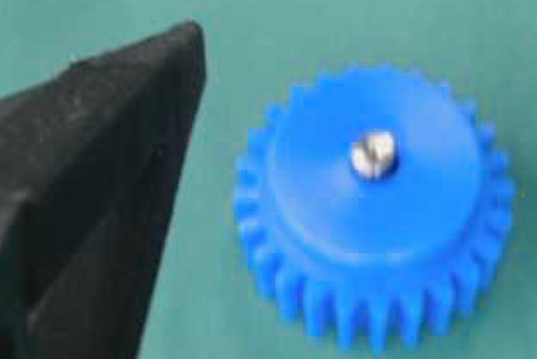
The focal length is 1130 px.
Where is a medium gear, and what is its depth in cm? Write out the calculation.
Position in the image: (373, 205)
Endpoints: (238, 159), (502, 252)
Size in the image = sqrt((502 - 238)**2 + (252 - 159)**2) = 280 px
Real size ~ 7.9 cm
Depth = focal length * real size / size in the image = 1130 * 7.9 / 280 = 31.9 cm
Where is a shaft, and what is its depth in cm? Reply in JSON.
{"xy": [375, 153], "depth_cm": 30.6}
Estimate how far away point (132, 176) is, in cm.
13.0
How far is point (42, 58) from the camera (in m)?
0.376
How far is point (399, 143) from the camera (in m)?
0.310
